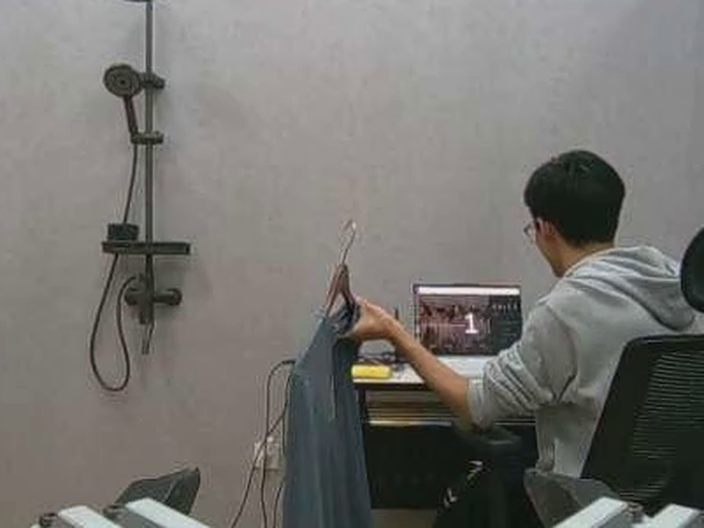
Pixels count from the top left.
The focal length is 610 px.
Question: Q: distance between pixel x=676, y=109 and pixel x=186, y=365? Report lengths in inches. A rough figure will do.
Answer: 75 inches.

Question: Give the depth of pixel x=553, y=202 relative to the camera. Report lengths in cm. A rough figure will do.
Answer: 124 centimeters.

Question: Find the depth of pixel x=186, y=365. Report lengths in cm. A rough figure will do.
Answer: 210 centimeters.

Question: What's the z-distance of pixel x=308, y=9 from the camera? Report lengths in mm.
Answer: 2105 millimeters.

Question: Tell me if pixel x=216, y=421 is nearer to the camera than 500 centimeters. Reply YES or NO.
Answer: YES.

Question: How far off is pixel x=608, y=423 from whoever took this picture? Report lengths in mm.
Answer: 987 millimeters.

